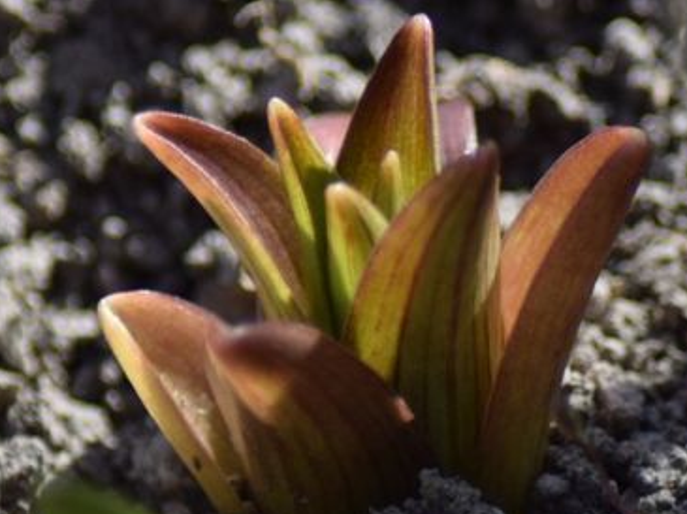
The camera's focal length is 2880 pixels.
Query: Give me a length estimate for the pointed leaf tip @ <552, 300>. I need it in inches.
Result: about 1.5 inches
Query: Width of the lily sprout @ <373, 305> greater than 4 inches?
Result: no
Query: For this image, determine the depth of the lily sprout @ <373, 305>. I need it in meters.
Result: about 0.289 meters
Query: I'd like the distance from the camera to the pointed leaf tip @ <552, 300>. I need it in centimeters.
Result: about 28.7 centimeters
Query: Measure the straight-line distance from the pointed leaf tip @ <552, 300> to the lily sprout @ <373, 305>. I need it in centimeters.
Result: about 1.8 centimeters
